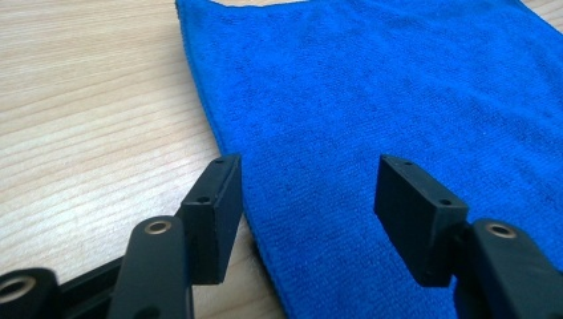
Question: Do you have the blue cloth in sight? (Y/N)
Answer: Y

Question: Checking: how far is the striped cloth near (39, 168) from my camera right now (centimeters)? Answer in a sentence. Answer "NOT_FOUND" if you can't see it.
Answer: NOT_FOUND

Question: distance camera the point at (264, 113)
(in centimeters) Answer in a sentence.
Answer: From the lens, the point at (264, 113) is about 17.9 cm away.

Question: More than 20 cm between the camera and the point at (256, 229)? (Y/N)
Answer: N

